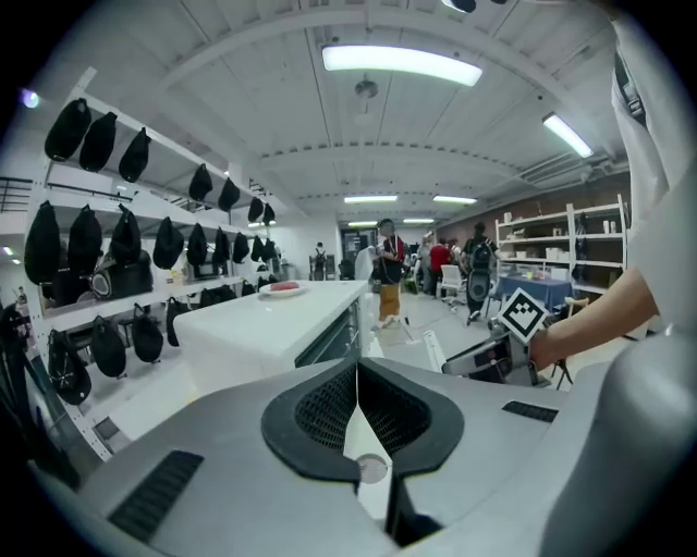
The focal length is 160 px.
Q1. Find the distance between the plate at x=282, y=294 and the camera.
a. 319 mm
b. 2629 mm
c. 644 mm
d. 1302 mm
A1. a.

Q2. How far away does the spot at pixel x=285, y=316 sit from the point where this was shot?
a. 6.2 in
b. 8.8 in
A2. b.

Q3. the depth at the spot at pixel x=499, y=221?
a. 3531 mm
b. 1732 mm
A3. a.

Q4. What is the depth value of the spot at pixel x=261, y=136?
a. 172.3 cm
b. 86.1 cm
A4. a.

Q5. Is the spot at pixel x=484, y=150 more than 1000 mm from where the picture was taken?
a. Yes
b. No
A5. a.

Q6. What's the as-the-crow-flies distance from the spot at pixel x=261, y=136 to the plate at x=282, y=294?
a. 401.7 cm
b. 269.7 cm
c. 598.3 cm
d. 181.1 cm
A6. b.

